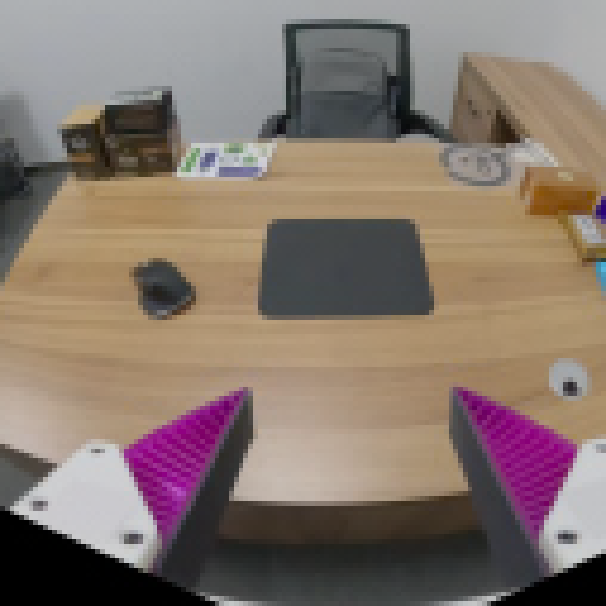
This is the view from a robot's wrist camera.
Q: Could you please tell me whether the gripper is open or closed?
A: It is open.
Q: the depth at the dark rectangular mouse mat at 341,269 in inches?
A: About 25.3 in
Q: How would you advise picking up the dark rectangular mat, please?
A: Please lift it gently by one edge, as it lies flat and is probably thin and flexible.
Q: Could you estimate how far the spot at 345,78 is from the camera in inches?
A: About 44.6 in
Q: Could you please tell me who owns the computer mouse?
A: I'm sorry, but I can't tell who owns it from the photo.
